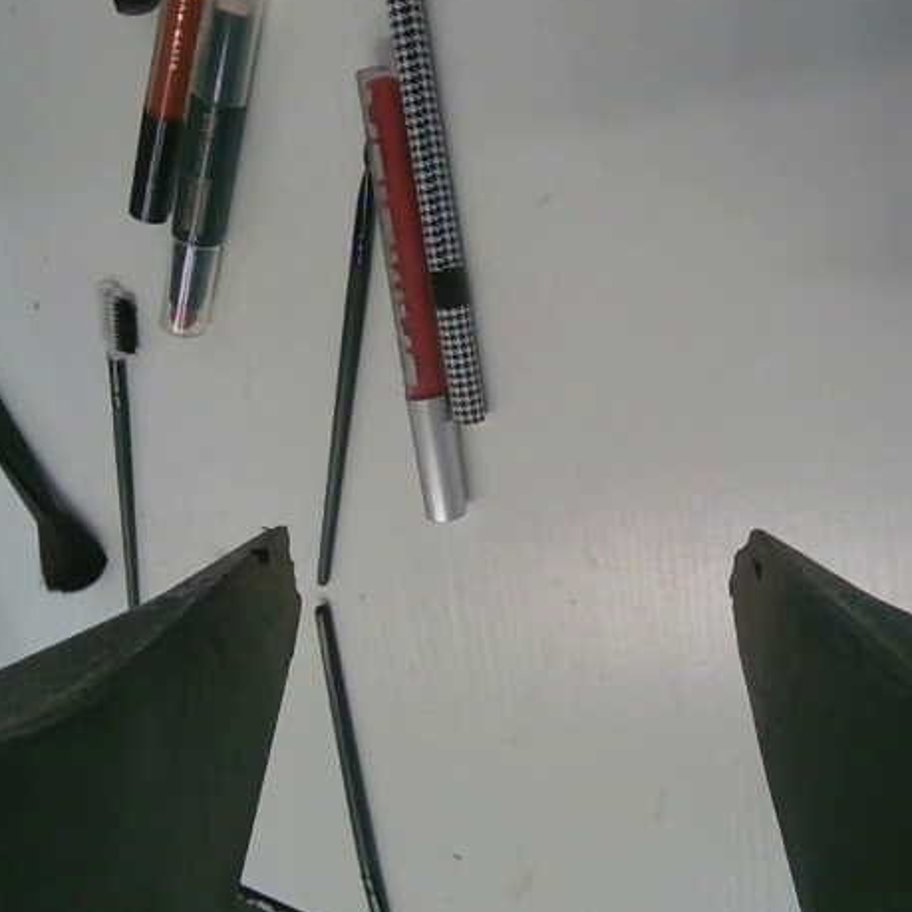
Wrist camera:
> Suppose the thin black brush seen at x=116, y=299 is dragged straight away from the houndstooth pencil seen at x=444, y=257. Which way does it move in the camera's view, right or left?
Left
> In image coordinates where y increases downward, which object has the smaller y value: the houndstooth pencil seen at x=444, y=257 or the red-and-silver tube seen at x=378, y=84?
The red-and-silver tube
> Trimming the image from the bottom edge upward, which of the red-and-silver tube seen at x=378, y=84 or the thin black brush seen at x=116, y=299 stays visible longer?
The red-and-silver tube
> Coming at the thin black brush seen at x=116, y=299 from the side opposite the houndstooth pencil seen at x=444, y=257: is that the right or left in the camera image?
Left
